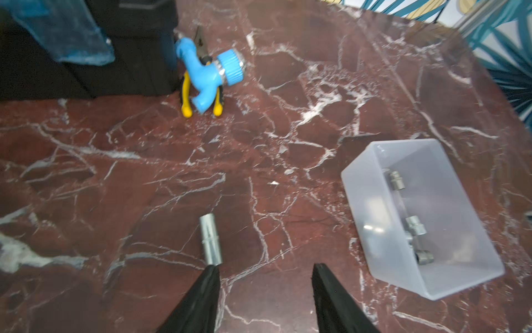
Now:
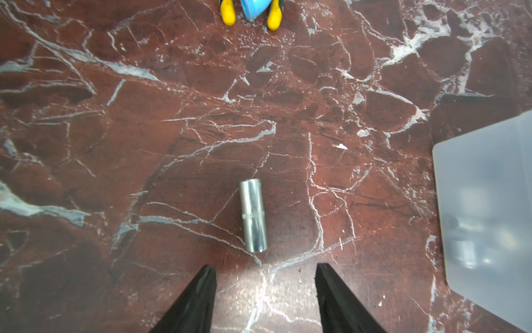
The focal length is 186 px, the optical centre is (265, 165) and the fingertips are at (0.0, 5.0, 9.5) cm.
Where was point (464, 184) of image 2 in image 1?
[366, 195]
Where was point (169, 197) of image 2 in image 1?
[148, 237]
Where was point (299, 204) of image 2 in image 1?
[246, 228]
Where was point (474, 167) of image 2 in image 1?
[369, 182]
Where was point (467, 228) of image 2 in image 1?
[369, 228]
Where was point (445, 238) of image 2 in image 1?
[362, 238]
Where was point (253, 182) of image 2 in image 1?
[208, 216]
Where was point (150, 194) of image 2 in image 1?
[134, 237]
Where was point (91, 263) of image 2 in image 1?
[87, 297]
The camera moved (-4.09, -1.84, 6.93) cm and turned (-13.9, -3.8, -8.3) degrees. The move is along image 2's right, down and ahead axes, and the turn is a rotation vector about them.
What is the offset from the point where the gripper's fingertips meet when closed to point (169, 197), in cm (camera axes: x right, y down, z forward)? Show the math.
In image 1: (148, 237)
Lens distortion: small, but non-square pixels can throw off triangulation
Depth ≈ 13.6 cm
Right of the camera = (x - centre x) · depth / focal length = (169 - 265) · 13.6 / 186 = -7.0 cm
Down from the camera = (y - centre y) · depth / focal length = (197 - 165) · 13.6 / 186 = 2.3 cm
From the fingertips = (right, down, depth) - fingertips = (-7.0, 2.3, 13.6) - (0.0, 5.0, 9.5) = (-7.0, -2.7, 4.1) cm
Between the fingers? no
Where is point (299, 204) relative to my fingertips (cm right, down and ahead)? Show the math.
In image 1: (246, 228)
Lens distortion: small
Corrected for the turn = (246, 228) rotated by (13.9, 3.8, 8.3) degrees = (254, 178)
Disparity in x = 254 - 299 = -45 px
Pixels from centre = 254 - 265 = -11 px
Depth = (focal length · move right - pixels from centre · move ahead) / disparity = (186 · (-4.09) - (-11) · 6.93) / (-45) = (-760.74 - (-76.23)) / (-45) = -684.51 / (-45) = 15.2 cm
Right of the camera ≈ 2.8 cm
Down from the camera ≈ 3.0 cm
From the fingertips = (right, down, depth) - fingertips = (2.8, 3.0, 15.2) - (0.0, 5.0, 9.5) = (2.8, -2.0, 5.7) cm
Between the fingers? no
